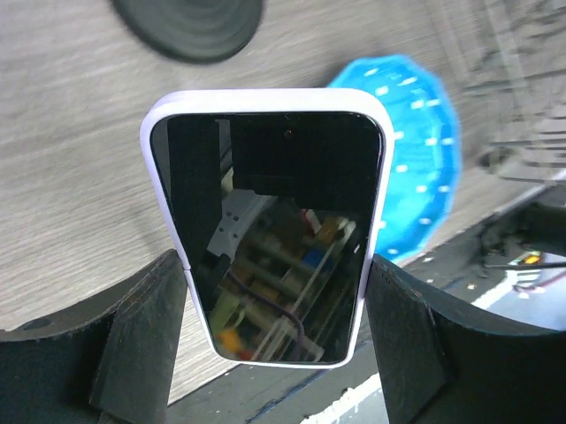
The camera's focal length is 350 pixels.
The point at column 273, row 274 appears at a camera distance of 0.145 m.
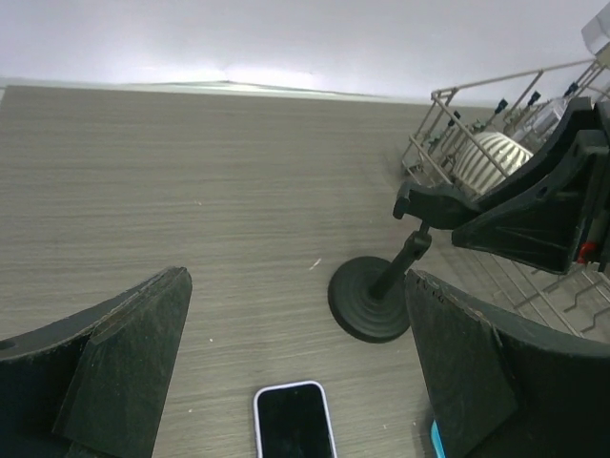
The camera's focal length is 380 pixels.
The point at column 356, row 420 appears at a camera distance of 0.393 m.
